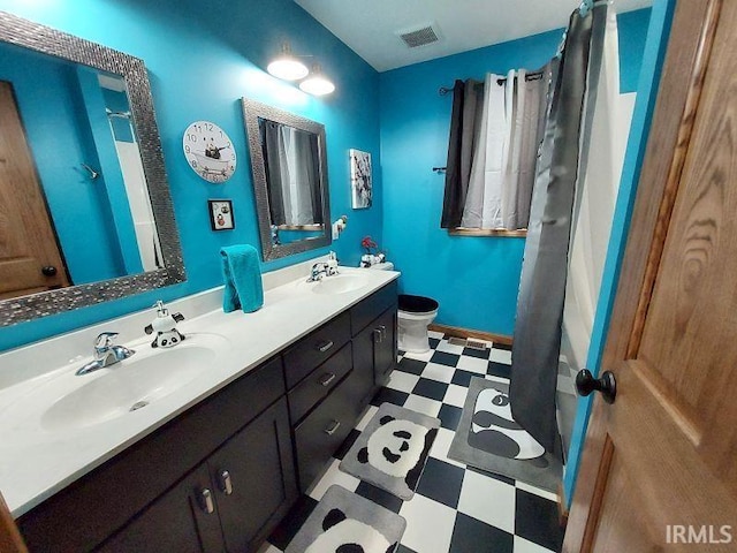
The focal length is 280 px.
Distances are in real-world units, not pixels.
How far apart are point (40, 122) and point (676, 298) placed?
1.54 m

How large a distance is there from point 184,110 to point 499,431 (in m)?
2.15

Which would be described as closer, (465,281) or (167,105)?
(167,105)

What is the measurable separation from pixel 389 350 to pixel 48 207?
1.68 meters

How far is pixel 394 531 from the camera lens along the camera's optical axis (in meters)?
1.09

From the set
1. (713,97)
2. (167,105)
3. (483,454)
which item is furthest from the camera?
(483,454)

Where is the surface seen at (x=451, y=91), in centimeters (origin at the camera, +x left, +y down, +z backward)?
(-64, -142, -218)

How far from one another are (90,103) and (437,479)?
6.44ft

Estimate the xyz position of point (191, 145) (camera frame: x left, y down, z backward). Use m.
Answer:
(0.72, -0.54, -1.16)

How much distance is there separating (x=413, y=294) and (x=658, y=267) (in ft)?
7.47

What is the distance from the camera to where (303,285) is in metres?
1.68

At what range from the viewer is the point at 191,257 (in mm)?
1210

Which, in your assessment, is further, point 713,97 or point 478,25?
point 478,25

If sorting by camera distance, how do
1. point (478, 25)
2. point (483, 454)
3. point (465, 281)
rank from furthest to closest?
point (465, 281), point (478, 25), point (483, 454)

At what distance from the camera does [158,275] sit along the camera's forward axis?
1095 mm

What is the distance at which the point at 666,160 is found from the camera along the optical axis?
0.49 m

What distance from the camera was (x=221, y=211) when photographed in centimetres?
130

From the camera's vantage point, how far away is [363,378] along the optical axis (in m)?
1.58

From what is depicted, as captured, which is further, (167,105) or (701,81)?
(167,105)

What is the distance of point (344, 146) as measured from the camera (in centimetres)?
210

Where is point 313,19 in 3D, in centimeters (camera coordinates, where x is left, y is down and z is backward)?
(32, -153, -168)

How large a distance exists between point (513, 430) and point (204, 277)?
1.77 metres

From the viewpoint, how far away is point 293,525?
3.69 feet
